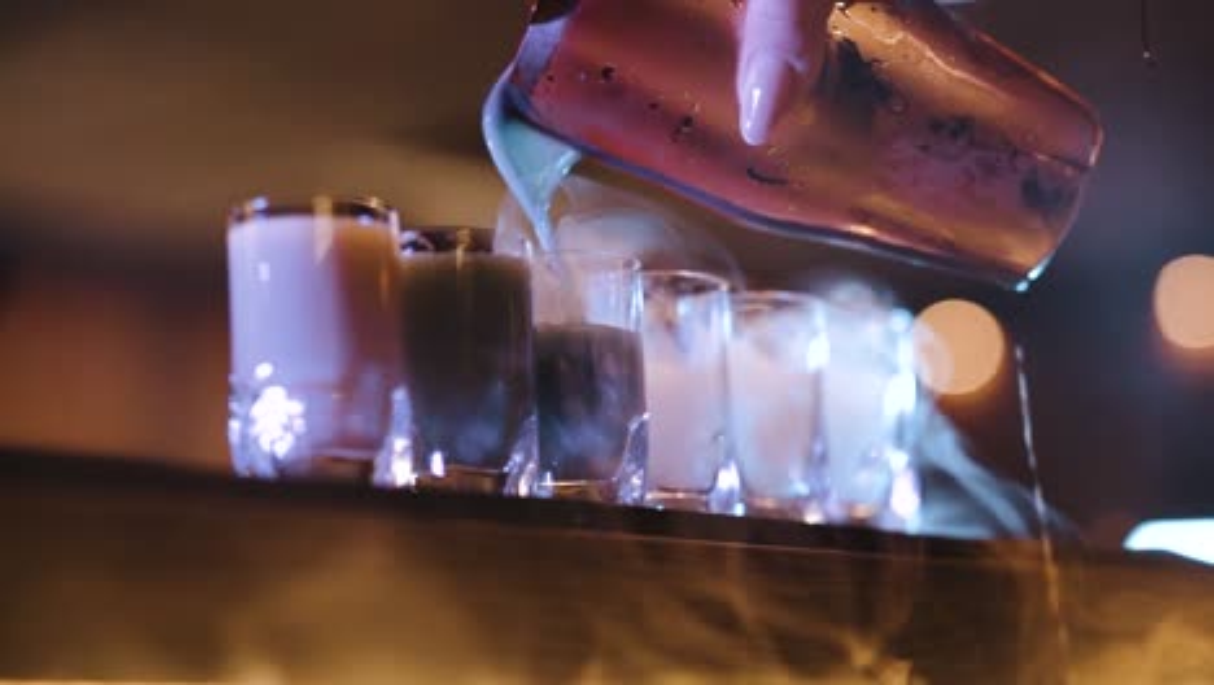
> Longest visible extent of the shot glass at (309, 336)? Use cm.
7 centimetres.
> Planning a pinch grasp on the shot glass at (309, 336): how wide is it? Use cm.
4 centimetres.
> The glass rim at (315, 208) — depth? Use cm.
63 centimetres.
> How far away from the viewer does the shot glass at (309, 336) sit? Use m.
0.62 metres.
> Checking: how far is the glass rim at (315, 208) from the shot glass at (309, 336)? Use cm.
3 centimetres.
